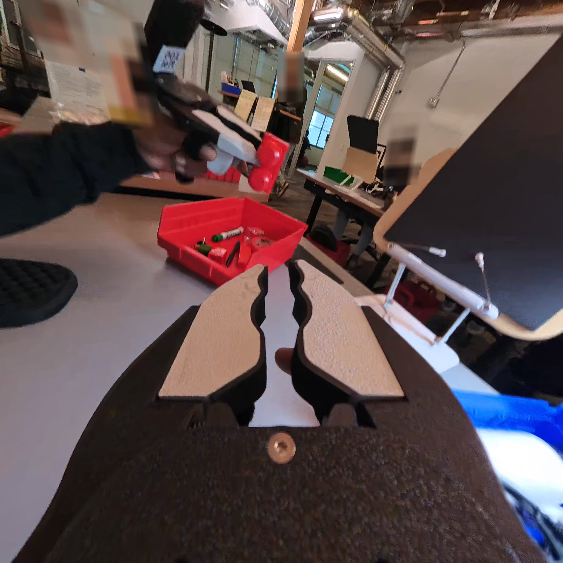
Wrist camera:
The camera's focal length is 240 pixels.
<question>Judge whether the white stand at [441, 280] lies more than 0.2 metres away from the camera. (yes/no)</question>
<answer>yes</answer>
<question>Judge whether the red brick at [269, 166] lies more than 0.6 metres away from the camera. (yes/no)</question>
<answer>no</answer>
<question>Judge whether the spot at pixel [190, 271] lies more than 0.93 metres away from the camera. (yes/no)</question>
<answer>no</answer>
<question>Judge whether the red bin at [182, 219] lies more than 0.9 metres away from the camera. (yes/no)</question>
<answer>no</answer>
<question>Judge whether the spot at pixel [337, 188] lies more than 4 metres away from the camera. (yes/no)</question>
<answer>no</answer>
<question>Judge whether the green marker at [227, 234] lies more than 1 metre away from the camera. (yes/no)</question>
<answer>no</answer>
